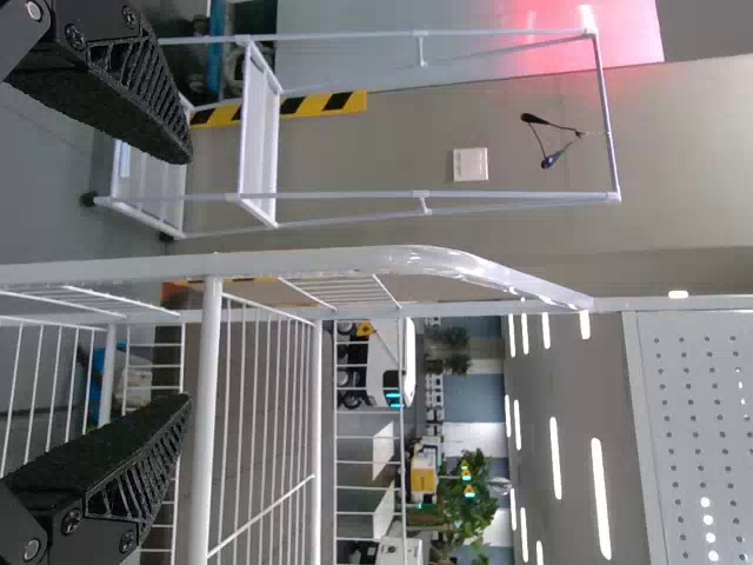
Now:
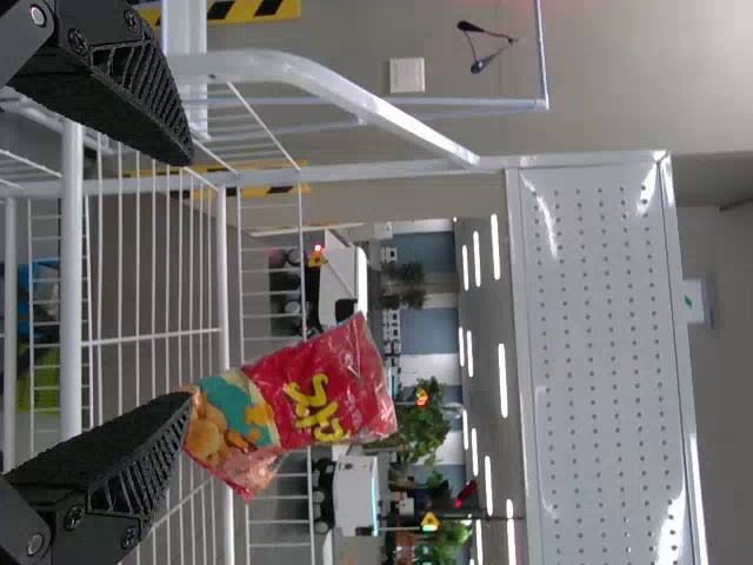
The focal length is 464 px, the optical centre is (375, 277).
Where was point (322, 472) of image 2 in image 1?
[364, 554]
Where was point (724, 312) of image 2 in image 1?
out of view
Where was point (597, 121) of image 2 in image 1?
[669, 210]
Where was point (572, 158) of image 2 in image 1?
[696, 302]
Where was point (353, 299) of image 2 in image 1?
[401, 370]
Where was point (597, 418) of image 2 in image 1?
out of view
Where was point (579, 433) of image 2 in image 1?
out of view
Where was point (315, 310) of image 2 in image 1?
[363, 381]
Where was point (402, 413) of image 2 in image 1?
[446, 488]
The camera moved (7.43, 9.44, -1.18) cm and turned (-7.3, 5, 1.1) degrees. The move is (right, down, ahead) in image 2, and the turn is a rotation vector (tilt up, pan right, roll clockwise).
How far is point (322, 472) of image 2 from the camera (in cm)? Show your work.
Same point in image 1: (364, 554)
Lens distortion: small
Without the rotation = (364, 554) rotated by (7.3, -5, -1.1) degrees = (330, 481)
Parallax in y = 481 - 472 = 9 px, too small to triangulate
Estimated depth ≈ 472.2 cm
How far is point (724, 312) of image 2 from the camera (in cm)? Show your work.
Same point in image 1: out of view, so can't triangulate
Estimated depth ≈ 225.9 cm
